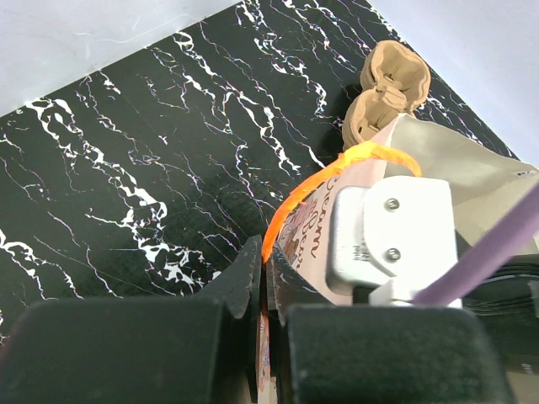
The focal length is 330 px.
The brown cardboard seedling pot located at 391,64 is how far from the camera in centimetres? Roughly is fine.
Roughly 54 centimeters
